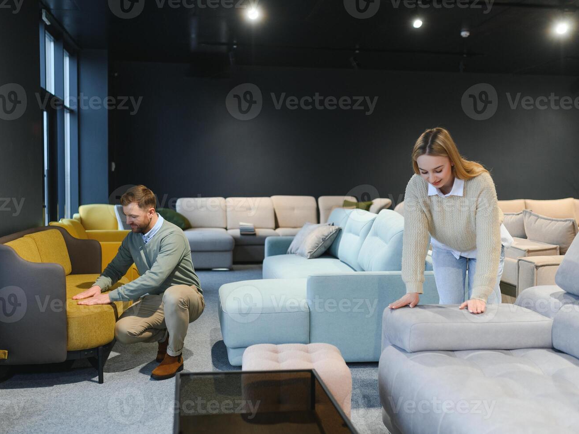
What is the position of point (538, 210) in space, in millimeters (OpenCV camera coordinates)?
(3547, -92, 7384)

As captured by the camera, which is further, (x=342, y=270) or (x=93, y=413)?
(x=342, y=270)

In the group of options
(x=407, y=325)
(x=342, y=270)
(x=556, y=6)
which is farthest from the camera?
(x=556, y=6)

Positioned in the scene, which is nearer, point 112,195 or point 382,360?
point 382,360

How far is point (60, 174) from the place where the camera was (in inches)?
258

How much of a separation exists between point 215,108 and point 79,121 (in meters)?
2.19

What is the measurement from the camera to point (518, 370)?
187cm

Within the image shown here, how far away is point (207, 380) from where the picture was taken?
180cm

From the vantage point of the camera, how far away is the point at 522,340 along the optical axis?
210 centimetres

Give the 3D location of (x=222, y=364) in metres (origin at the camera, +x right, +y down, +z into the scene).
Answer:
(-0.42, 0.93, 3.19)

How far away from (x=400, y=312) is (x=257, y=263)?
536cm

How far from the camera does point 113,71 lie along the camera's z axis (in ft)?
26.1

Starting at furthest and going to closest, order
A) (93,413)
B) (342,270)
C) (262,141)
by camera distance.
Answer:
(262,141)
(342,270)
(93,413)

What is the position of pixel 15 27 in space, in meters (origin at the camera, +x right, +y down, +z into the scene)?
(-2.08, -1.44, 3.82)

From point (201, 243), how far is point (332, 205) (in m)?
2.45

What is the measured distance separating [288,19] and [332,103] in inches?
107

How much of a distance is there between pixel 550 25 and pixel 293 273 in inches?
196

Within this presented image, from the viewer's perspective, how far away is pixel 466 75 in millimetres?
9218

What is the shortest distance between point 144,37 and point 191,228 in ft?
9.01

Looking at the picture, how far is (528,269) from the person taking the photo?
173 inches

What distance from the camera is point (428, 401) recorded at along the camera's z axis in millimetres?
1710

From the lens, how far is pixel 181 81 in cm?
834

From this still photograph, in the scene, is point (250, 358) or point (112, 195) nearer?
point (250, 358)
